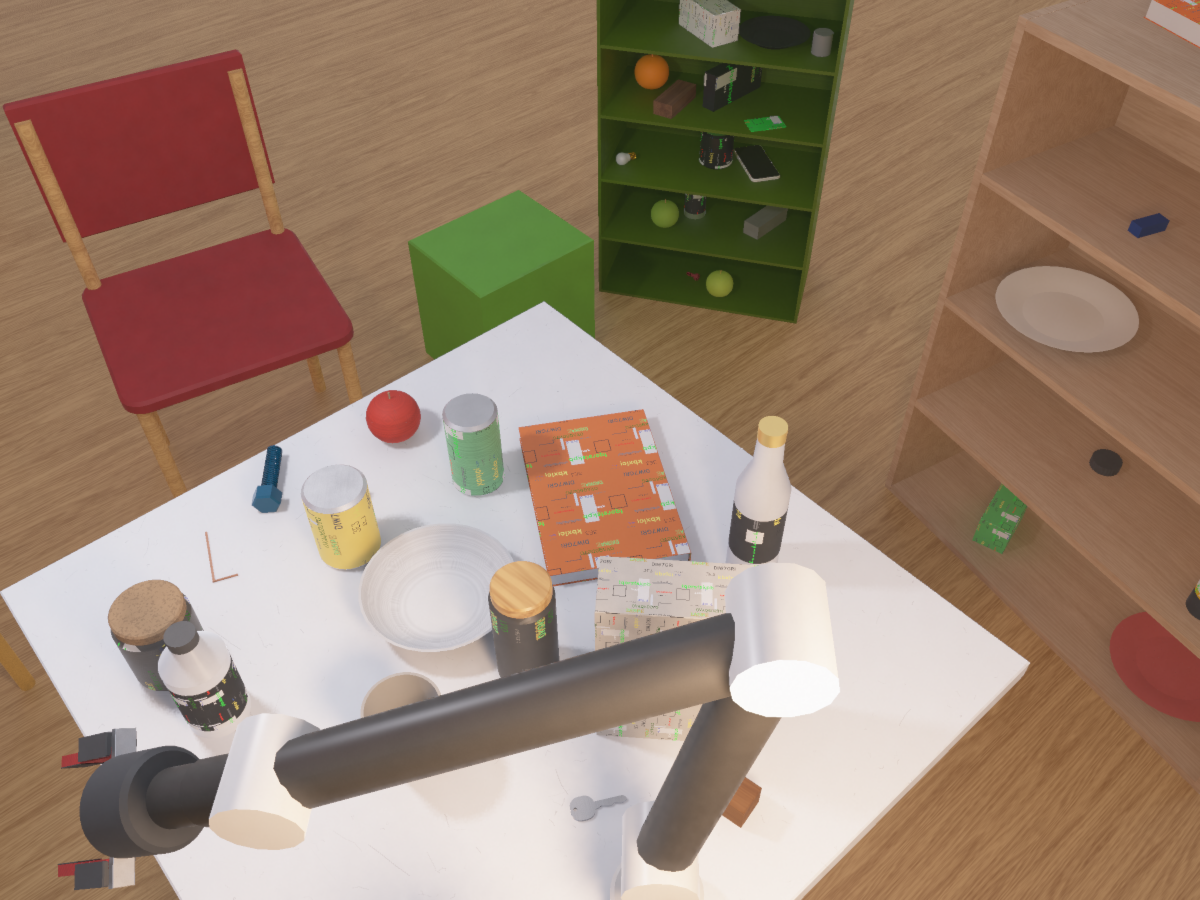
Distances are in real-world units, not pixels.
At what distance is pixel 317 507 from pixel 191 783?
44.9cm

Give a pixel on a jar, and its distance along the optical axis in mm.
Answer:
(523,617), 1024 mm

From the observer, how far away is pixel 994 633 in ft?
6.80

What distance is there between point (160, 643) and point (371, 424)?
39.1 centimetres

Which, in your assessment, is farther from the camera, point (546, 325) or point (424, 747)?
point (546, 325)

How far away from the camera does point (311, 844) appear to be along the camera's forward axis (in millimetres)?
1011

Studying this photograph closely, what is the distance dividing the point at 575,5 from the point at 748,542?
3440mm

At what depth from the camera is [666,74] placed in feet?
8.22

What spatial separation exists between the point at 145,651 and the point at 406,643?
0.26 m

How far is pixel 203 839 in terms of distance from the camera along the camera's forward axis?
1015 millimetres

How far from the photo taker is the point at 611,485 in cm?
130.0

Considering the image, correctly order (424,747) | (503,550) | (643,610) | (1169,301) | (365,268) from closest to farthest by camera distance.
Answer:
1. (424,747)
2. (643,610)
3. (503,550)
4. (1169,301)
5. (365,268)

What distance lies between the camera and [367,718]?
71.1 cm

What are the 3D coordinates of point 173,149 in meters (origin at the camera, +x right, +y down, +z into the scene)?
(-0.819, -0.577, 2.019)

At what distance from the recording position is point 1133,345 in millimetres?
1850

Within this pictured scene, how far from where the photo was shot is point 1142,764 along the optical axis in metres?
1.88

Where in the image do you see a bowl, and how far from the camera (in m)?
[432,587], 1.216 m

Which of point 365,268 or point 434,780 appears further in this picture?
point 365,268

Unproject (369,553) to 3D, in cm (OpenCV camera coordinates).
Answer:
(-27.1, 12.2, 123.4)
